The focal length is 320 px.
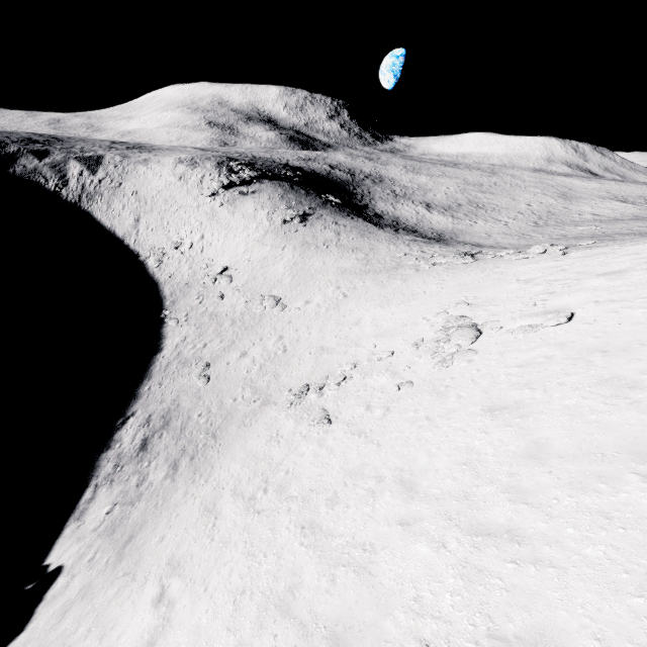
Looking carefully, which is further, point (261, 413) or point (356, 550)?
point (261, 413)

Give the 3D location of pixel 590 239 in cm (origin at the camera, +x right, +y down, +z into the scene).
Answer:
(3084, -974, 3731)

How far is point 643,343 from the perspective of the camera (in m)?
8.93

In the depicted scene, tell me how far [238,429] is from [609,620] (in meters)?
15.9

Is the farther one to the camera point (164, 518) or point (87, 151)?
point (87, 151)

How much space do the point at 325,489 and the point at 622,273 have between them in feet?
48.1

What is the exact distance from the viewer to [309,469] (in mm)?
12328

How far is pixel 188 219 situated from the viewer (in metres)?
46.3

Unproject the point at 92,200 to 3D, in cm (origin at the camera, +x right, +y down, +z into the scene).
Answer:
(-3323, -1767, 4653)

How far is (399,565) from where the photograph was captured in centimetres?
695

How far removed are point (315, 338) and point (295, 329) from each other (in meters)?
3.31

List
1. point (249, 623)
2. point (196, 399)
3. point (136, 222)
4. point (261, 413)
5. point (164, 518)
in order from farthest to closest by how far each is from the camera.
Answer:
point (136, 222)
point (196, 399)
point (261, 413)
point (164, 518)
point (249, 623)

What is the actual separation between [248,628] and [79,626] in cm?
601

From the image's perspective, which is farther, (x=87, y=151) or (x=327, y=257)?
(x=87, y=151)

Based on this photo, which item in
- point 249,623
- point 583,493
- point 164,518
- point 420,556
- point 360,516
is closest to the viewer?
point 583,493

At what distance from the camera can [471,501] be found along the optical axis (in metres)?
7.43

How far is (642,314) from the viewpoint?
33.1ft

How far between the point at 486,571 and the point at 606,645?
183cm

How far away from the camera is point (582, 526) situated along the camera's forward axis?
5719 millimetres

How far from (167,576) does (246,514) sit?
282 cm

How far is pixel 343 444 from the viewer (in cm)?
1282

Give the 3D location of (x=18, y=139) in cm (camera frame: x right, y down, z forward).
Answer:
(-4982, -3016, 5288)

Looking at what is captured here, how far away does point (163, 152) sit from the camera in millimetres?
65188
